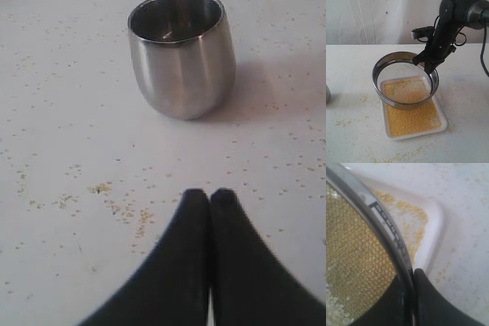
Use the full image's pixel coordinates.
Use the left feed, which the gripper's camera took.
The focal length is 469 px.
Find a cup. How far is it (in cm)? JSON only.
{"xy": [183, 52], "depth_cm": 30.5}
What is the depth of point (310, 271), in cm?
25.4
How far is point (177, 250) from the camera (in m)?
0.086
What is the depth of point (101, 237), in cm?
28.6
